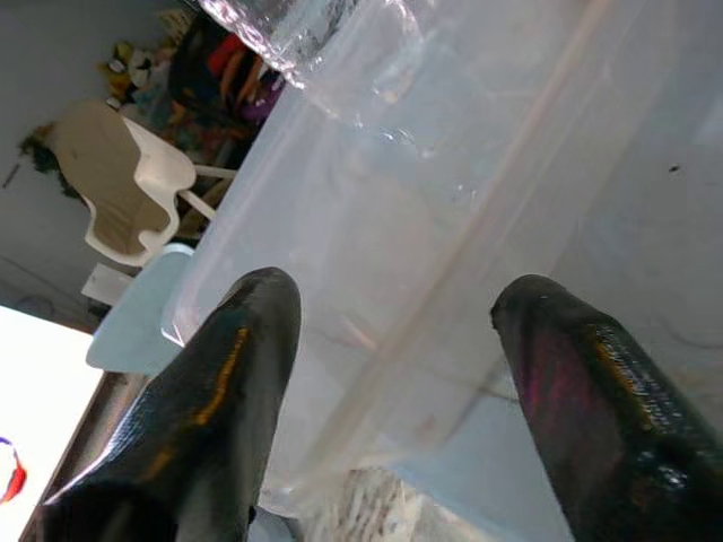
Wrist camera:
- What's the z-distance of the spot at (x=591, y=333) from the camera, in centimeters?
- 7.0 cm
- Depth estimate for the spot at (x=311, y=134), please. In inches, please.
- 10.4 in
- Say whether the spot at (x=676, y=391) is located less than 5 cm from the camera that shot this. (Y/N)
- N
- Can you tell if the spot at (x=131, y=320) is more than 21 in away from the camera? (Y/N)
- Y
